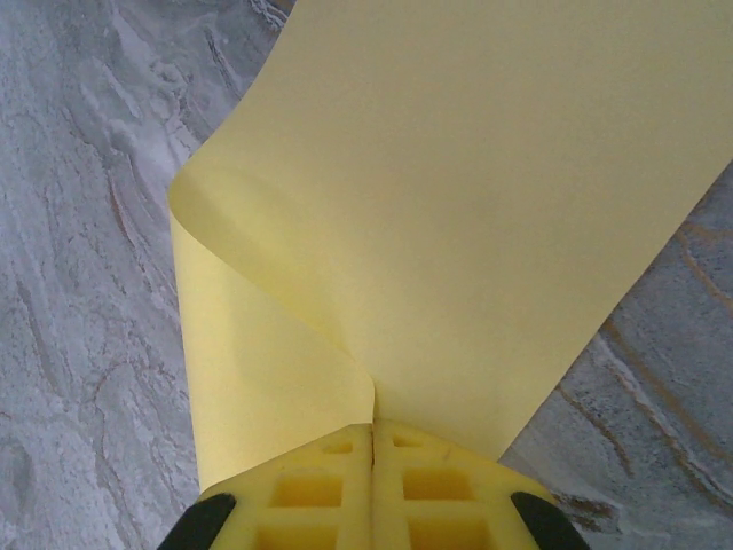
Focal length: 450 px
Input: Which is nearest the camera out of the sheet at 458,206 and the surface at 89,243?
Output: The sheet at 458,206, by the look of it.
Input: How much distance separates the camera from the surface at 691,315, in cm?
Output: About 7.3 cm.
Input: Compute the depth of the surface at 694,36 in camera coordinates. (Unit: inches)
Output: 2.9 in.
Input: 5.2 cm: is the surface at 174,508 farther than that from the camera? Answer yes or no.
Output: yes
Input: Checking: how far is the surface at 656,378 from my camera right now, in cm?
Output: 7.5 cm.
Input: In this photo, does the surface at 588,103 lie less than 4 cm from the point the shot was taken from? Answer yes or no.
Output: no
